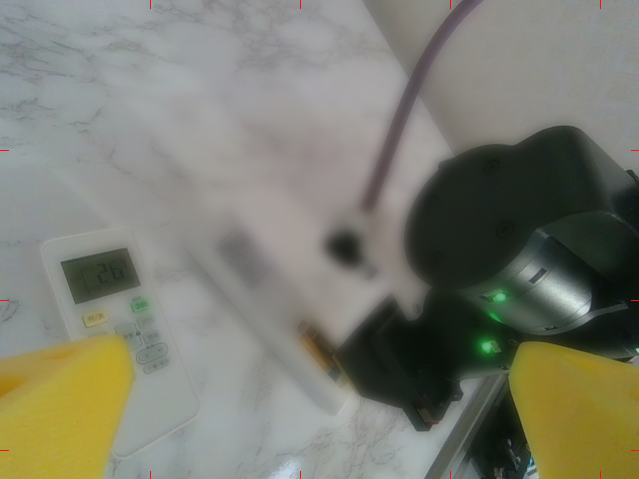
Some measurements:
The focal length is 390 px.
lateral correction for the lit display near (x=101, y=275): left
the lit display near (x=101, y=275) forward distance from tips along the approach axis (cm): 12
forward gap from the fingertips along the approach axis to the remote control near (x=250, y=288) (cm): 17
